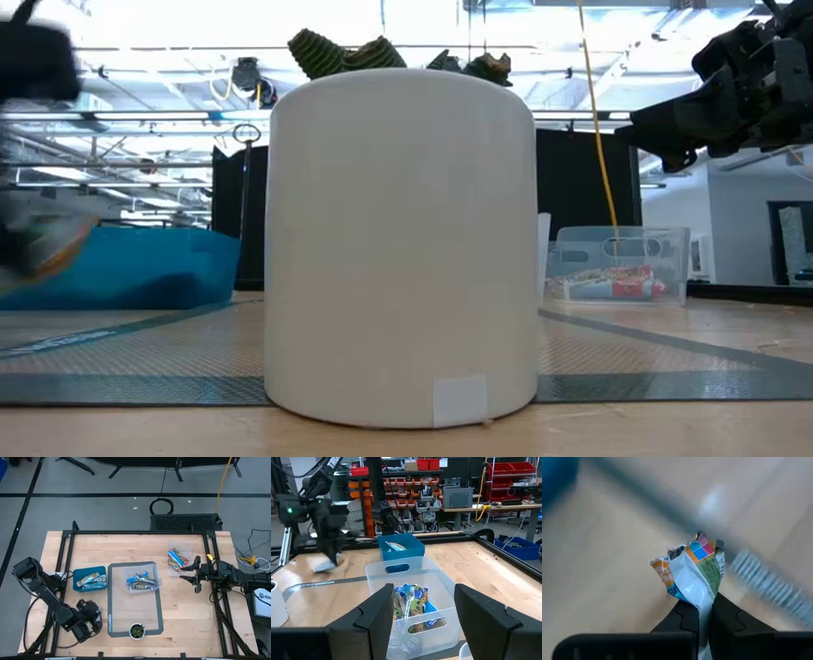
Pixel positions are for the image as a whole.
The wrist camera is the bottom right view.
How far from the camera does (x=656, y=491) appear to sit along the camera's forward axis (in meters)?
0.151

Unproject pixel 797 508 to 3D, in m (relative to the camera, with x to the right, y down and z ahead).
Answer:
(0.109, -0.046, 0.163)

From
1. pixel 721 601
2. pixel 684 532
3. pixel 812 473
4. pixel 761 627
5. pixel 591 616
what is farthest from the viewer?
pixel 812 473

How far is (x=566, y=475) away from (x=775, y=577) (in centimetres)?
18.6

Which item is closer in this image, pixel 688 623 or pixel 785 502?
pixel 688 623

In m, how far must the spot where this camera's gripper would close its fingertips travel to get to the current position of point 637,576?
0.049

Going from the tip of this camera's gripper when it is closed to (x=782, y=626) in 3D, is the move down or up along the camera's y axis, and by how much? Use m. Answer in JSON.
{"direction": "down", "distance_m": 0.032}

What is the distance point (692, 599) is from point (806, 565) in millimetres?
125

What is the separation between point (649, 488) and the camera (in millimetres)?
151

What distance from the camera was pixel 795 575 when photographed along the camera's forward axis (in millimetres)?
148

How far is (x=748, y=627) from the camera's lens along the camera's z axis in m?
0.060

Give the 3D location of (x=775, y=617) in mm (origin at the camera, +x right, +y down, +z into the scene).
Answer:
(76, 45, 138)

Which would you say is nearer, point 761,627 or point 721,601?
point 761,627

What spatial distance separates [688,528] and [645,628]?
0.269ft

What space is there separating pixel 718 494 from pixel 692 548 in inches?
3.45

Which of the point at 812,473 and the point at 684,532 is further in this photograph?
the point at 812,473

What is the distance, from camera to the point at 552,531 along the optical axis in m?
0.134

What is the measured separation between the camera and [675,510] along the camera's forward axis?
0.489 ft

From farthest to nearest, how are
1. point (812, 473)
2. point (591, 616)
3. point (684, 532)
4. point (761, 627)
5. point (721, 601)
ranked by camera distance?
point (812, 473) > point (684, 532) > point (591, 616) > point (721, 601) > point (761, 627)

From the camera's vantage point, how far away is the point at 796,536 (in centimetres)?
15.6

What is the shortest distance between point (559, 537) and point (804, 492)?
21.3 centimetres

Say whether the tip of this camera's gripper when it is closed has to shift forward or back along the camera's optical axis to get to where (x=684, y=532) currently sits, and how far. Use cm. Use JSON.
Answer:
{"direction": "forward", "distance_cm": 3.7}

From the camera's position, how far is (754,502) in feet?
0.523

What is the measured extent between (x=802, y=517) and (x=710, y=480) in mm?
89

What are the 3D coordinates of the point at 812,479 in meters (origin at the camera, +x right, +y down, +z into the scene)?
(0.130, -0.076, 0.172)

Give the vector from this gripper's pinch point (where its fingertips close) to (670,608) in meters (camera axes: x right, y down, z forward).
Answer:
(-0.017, 0.016, 0.022)

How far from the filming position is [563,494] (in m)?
0.142
